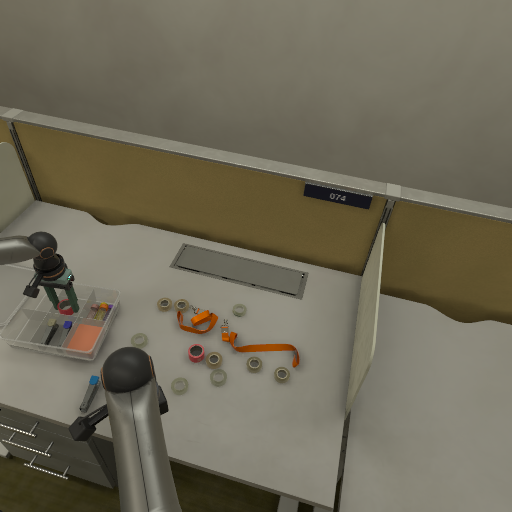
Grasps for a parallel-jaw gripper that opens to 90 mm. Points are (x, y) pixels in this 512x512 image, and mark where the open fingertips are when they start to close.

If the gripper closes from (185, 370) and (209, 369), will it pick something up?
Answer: No

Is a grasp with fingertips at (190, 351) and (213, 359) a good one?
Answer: No

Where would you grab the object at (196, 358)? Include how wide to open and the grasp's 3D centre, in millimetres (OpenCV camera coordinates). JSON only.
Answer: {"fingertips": [[184, 356], [208, 353]], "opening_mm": 64, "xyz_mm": [-159, 266, 1131]}

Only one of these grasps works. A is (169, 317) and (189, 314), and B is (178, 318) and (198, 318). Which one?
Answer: A

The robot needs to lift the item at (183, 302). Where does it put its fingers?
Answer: [[168, 318], [190, 312]]

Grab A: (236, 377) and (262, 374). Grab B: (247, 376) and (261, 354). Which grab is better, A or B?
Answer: B

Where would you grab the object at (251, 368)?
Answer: [[243, 355], [262, 374]]

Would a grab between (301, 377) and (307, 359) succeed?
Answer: No

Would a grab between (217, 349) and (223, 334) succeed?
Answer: No

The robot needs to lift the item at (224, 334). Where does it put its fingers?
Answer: [[242, 357], [248, 342]]

